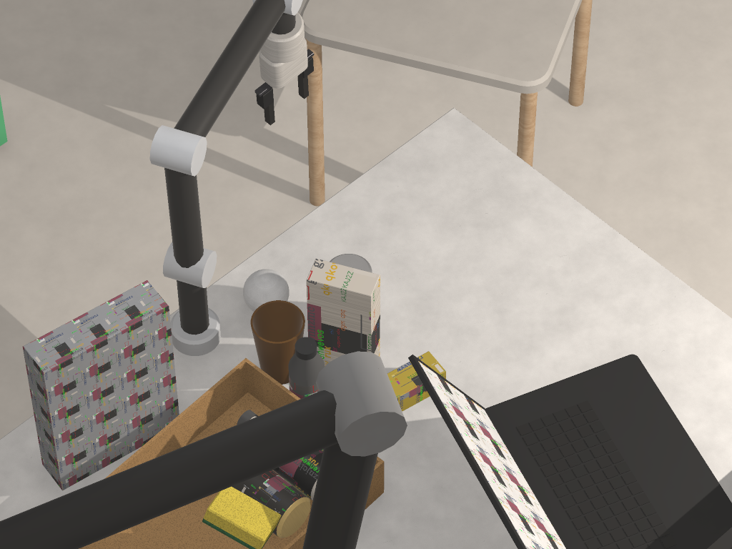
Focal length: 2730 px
Operator: Give the depth of the ball at column 264, row 288 relative to the camera. Measure in m.
Robot: About 3.90 meters.
Operator: Give the depth of the box at column 102, row 384 relative to the camera. Measure in m.
Robot: About 3.64 meters.
Operator: Give the depth of the spot at pixel column 720, row 451 relative to the camera. Measure in m.
Robot: About 3.80 meters.
Operator: Give the depth of the sponge at column 241, row 518 relative to the camera. Measure in m.
Robot: About 3.62 meters.
Operator: Give the depth of the cup at column 277, row 336 relative to the camera. Measure in m.
Robot: About 3.87 meters.
